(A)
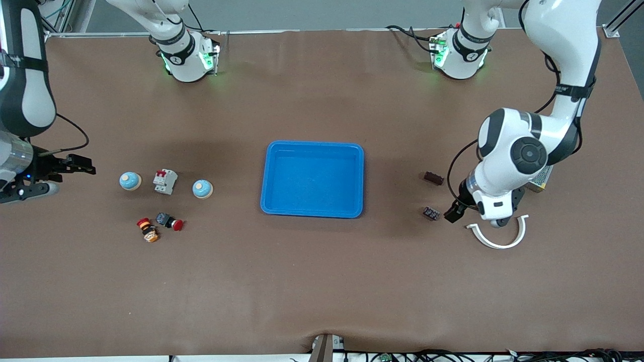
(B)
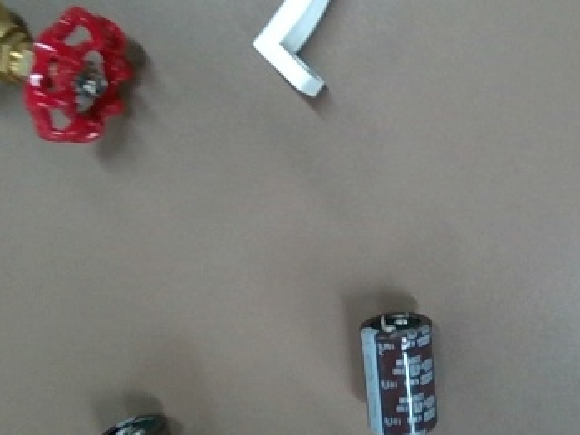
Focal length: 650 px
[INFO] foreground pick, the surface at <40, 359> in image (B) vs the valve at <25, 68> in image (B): the valve at <25, 68> in image (B)
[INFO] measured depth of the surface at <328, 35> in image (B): 10.5 inches
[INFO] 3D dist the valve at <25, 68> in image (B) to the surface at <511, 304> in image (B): 8.5 inches
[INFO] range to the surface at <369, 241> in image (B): 10.9 inches
